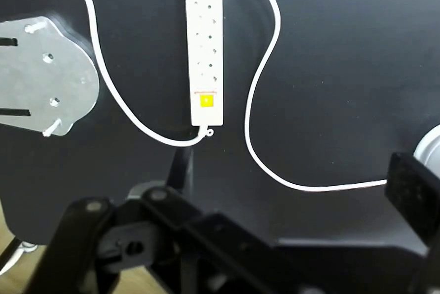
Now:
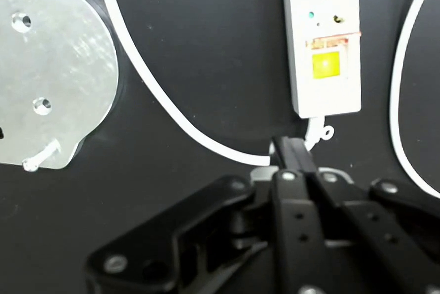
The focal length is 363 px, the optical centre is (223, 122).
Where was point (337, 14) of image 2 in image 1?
[215, 76]
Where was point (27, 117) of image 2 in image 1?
[45, 106]
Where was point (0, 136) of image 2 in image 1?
[29, 114]
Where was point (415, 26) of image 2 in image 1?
[259, 83]
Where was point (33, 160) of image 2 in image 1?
[48, 130]
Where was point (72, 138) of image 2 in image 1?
[69, 120]
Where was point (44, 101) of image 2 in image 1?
[56, 99]
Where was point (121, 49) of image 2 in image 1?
[101, 77]
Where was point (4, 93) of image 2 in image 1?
[34, 92]
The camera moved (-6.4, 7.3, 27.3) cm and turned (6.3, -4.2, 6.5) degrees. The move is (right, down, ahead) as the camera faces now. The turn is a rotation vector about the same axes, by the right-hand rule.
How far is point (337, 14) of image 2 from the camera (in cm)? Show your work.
Same point in image 1: (215, 76)
Lens distortion: small
With the camera's turn undone = (215, 76) rotated by (-6.3, 4.2, -6.5) degrees = (239, 116)
Parallax in y = 116 - 14 = 102 px
Pixels from centre = 116 - 122 = -6 px
Depth = (focal length * move down - pixels from centre * move ahead) / parallax = (363 * 7.3 - (-6) * 27.3) / 102 = (2649.9 - (-163.8)) / 102 = 2813.7 / 102 = 27.6 cm
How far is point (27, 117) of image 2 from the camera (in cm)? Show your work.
Same point in image 1: (45, 106)
Lens distortion: small
With the camera's turn undone = (45, 106) rotated by (-6.3, 4.2, -6.5) degrees = (78, 164)
Parallax in x = 78 - 27 = 51 px
Pixels from centre = 78 - 223 = -145 px
Depth = (focal length * move right - pixels from centre * move ahead) / parallax = (363 * (-6.4) - (-145) * 27.3) / 51 = (-2323.2 - (-3958.5)) / 51 = 1635.3 / 51 = 32.1 cm
